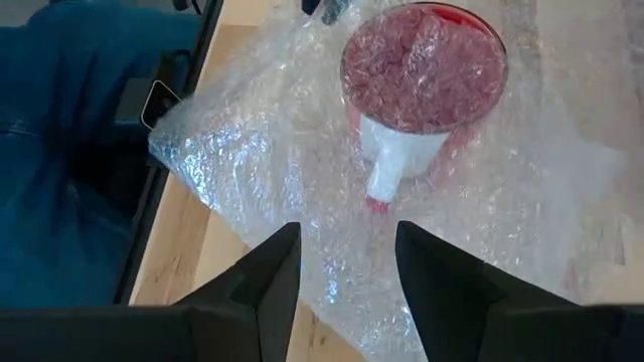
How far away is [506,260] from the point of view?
229 mm

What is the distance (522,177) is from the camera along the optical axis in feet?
0.815

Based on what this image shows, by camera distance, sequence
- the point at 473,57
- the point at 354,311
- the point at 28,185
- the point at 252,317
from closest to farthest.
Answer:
the point at 252,317 < the point at 473,57 < the point at 354,311 < the point at 28,185

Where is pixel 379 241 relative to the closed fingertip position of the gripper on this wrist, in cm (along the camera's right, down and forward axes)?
(3.3, 2.5, 13.2)

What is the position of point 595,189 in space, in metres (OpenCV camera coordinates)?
(0.201, 0.005, 0.238)

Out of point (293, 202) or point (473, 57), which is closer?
point (473, 57)

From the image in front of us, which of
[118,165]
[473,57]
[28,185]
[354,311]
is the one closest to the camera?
[473,57]

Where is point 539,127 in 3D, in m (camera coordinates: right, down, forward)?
(0.176, -0.045, 0.261)

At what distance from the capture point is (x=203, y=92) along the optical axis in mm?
314

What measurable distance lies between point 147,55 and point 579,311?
554 millimetres

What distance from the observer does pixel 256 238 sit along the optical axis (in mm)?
254

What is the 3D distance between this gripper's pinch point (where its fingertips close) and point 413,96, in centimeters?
9.8

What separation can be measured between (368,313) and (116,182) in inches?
19.23

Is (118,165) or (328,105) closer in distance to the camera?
(328,105)

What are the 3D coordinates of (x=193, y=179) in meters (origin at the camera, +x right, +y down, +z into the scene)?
(-0.106, -0.003, 0.271)

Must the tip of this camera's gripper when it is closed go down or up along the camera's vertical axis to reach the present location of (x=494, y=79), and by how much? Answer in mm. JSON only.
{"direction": "up", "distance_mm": 72}

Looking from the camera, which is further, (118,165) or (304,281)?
(118,165)

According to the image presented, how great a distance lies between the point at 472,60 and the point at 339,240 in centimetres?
14.5

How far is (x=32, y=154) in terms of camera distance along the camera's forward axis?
409 mm

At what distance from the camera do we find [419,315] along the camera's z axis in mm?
87

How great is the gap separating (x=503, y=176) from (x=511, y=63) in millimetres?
109

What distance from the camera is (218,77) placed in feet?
1.055

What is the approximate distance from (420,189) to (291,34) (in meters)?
0.204

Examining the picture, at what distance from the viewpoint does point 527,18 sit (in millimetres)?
298

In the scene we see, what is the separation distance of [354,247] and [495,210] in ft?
0.356

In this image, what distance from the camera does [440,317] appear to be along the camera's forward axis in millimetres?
76

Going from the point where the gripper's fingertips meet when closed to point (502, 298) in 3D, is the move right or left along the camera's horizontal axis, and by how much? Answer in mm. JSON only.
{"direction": "right", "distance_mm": 23}
